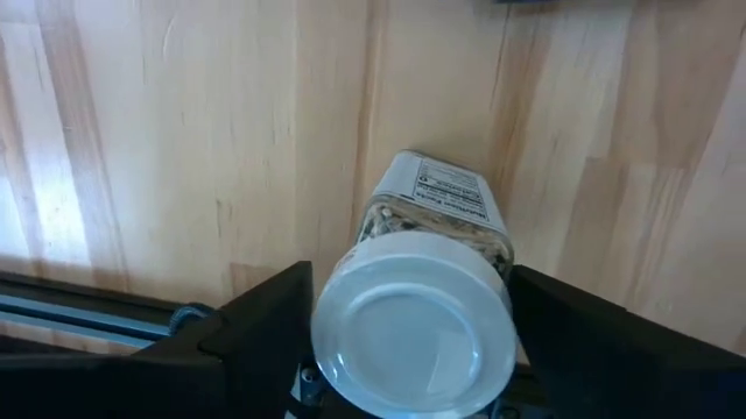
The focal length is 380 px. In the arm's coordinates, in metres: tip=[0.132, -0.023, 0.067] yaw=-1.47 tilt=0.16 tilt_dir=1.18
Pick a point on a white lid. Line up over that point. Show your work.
White lid: at (413, 331)
Spot straight below the gripper: (411, 279)
Error right in the image ≈ 0.002 m
Error up in the image ≈ 0.002 m
Image right, in the arm's axes = (cos(yaw), sin(yaw)) = (cos(-1.47), sin(-1.47)) = (0.101, -0.995)
Image up, in the arm's axes = (-sin(yaw), cos(yaw)) = (0.995, 0.101)
Move = error right · image right + error up · image up = 0.002 · (0.101, -0.995) + 0.002 · (0.995, 0.101) = (0.002, -0.002) m
Target = tip + move = (0.132, -0.023) + (0.002, -0.002) = (0.134, -0.025) m
Distance to move = √(0.002² + (-0.002)²) = 0.003 m
Lined up before the move (within 0.02 m)? 0.003 < 0.02, so yes
